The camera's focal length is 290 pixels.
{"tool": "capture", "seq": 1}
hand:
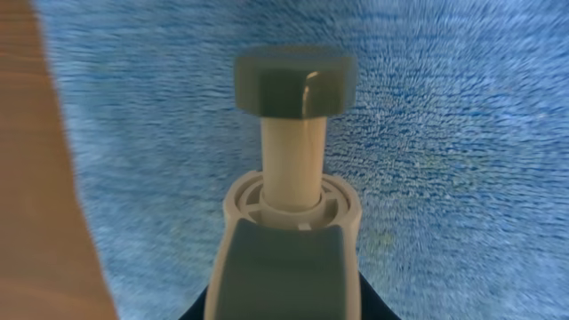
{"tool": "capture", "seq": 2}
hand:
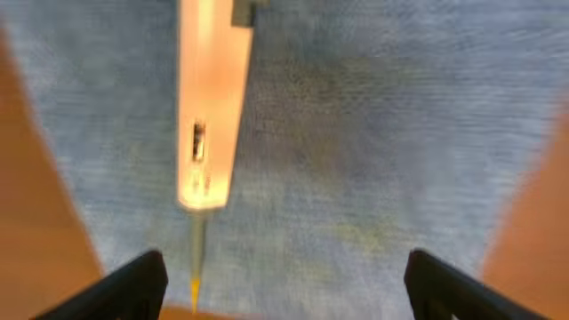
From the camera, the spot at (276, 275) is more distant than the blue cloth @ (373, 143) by 6 centimetres.
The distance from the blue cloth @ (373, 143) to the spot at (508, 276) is 13 centimetres.
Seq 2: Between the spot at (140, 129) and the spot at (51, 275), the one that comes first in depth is the spot at (140, 129).
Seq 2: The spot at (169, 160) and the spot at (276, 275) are 11 centimetres apart.
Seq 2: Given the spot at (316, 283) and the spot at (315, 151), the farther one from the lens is the spot at (316, 283).
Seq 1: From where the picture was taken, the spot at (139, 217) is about 19 centimetres away.
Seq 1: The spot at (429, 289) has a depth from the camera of 15 centimetres.
